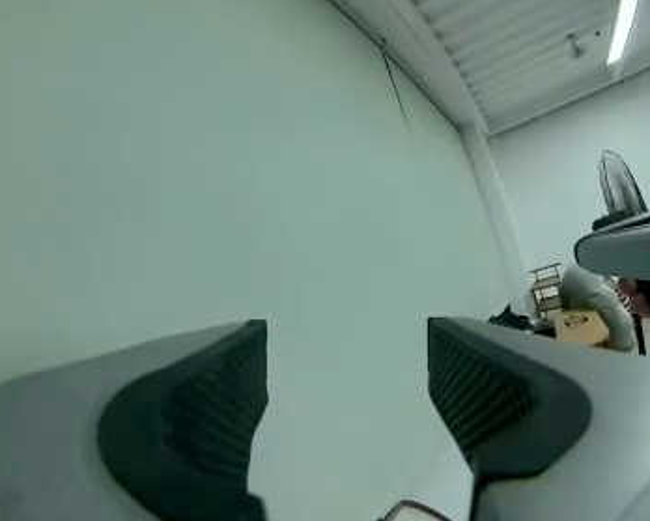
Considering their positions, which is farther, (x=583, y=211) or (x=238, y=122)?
(x=583, y=211)

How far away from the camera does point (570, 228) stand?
9.036ft

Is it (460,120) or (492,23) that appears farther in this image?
(460,120)

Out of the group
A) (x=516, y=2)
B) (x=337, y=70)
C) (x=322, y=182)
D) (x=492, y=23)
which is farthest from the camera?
(x=492, y=23)

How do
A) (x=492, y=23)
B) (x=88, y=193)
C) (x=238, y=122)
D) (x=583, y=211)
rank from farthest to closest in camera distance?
1. (x=583, y=211)
2. (x=492, y=23)
3. (x=238, y=122)
4. (x=88, y=193)

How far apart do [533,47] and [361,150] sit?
101.73 inches

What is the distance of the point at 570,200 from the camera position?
107.46 inches

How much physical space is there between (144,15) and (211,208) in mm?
449

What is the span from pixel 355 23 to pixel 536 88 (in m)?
2.790

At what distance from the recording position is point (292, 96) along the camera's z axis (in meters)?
0.715

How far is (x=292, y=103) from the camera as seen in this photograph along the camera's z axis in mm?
709

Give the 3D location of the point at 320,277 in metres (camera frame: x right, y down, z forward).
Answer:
(-0.011, 0.040, 0.672)

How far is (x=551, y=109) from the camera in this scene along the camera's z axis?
8.581 feet

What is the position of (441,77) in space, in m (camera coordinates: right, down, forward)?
(0.967, -1.468, 1.866)

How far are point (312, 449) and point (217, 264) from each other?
41.4 cm

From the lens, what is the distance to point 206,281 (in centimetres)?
46.7

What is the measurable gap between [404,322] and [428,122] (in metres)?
1.553

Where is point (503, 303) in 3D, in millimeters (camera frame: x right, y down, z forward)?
(1498, 427, 2203)

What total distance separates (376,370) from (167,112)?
2.534ft

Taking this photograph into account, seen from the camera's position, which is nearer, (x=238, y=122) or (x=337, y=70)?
(x=238, y=122)

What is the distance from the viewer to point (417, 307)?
1004mm

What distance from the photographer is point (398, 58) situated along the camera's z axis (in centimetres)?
160.5

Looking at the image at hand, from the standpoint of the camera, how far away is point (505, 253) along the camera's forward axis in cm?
256.8
